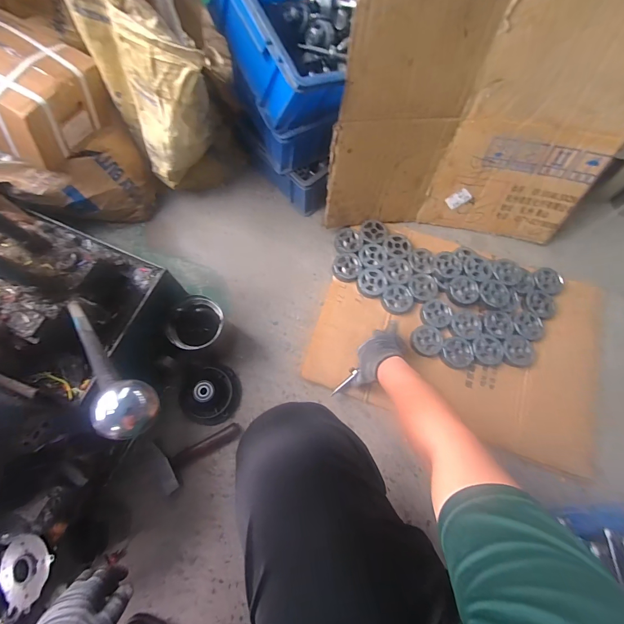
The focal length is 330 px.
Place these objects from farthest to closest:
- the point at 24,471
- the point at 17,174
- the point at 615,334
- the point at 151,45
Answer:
the point at 615,334
the point at 17,174
the point at 24,471
the point at 151,45

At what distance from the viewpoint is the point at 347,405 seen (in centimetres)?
82.5

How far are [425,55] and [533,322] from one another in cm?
68.5

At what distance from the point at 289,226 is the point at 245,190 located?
182 millimetres

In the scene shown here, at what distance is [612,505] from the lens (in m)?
0.736

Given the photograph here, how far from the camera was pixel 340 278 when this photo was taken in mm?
904

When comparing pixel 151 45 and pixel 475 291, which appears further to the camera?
pixel 475 291

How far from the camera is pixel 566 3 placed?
0.598m

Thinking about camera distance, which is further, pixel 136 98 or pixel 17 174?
pixel 17 174

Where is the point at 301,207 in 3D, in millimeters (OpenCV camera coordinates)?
(-32, -307, 978)

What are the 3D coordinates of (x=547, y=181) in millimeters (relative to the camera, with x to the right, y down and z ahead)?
(602, -335, 851)

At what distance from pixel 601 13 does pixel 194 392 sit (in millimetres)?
1089

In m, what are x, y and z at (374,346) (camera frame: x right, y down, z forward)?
(0.139, 0.077, 0.738)

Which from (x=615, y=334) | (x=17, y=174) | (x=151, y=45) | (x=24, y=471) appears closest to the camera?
(x=151, y=45)

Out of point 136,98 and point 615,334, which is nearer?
point 136,98

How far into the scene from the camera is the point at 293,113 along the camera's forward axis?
0.674 meters

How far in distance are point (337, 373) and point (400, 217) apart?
1.628 ft

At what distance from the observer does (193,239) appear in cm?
95.8

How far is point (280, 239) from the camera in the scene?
96.9cm

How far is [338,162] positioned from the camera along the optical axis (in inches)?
30.77

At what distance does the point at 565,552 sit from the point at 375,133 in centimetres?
77.4

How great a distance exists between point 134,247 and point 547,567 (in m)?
1.052

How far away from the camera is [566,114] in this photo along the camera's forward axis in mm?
736
